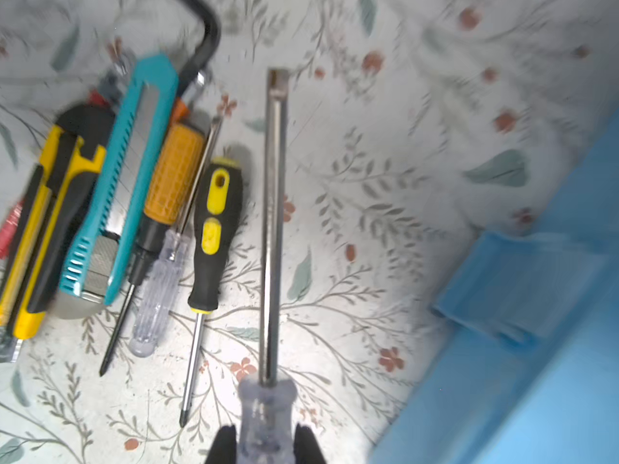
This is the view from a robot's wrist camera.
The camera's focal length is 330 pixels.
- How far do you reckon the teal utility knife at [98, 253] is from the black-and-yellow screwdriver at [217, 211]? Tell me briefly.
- Approximately 8.1 cm.
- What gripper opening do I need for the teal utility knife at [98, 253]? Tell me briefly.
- 2.8 cm
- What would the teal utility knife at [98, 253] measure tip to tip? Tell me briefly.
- Approximately 14.1 cm.
